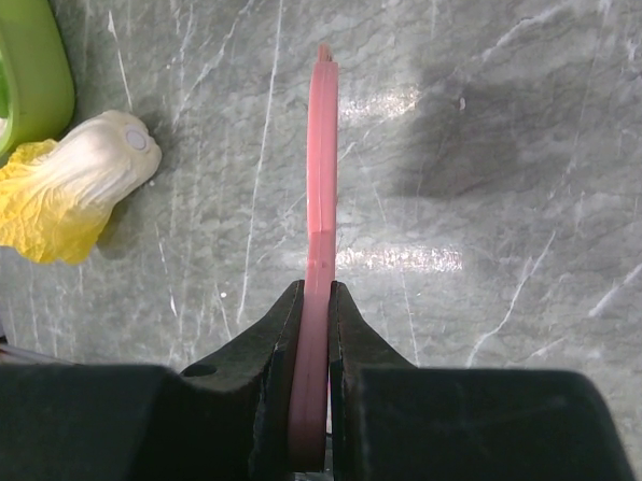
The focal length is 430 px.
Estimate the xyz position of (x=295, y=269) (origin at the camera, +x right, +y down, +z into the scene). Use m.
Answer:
(-0.022, 0.026, 0.377)

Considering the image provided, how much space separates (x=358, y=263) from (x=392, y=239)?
37mm

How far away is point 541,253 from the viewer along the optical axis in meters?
0.27

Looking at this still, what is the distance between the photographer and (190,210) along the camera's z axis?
433 millimetres

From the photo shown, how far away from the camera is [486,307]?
11.55 inches

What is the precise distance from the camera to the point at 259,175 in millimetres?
374

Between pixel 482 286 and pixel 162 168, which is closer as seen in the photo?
pixel 482 286

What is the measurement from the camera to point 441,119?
0.917 ft

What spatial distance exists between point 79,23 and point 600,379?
22.70 inches

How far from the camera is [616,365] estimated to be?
0.26 meters

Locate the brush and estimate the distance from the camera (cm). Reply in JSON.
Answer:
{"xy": [322, 175], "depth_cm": 14.5}

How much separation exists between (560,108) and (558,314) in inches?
5.11

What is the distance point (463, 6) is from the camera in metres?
0.26

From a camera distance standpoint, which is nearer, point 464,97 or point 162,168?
point 464,97

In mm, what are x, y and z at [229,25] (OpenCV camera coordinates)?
(-76, -180, 352)

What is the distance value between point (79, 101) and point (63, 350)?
0.40m

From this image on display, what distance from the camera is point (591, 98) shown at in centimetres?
23.2

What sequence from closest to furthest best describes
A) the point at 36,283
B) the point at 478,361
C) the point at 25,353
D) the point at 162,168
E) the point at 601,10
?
the point at 601,10 < the point at 478,361 < the point at 162,168 < the point at 36,283 < the point at 25,353
